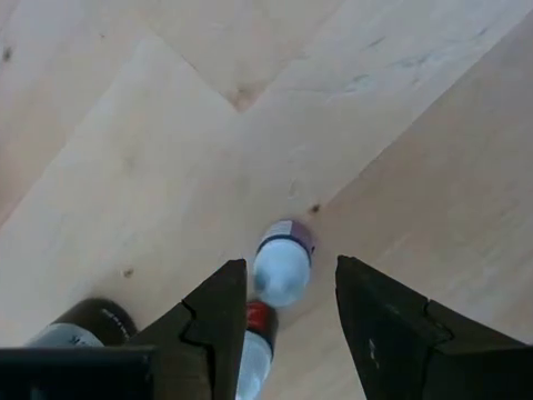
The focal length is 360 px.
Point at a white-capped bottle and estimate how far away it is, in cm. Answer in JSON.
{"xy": [282, 260], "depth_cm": 11.3}
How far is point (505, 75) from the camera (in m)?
0.119
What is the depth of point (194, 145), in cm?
13.8
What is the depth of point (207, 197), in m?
0.142
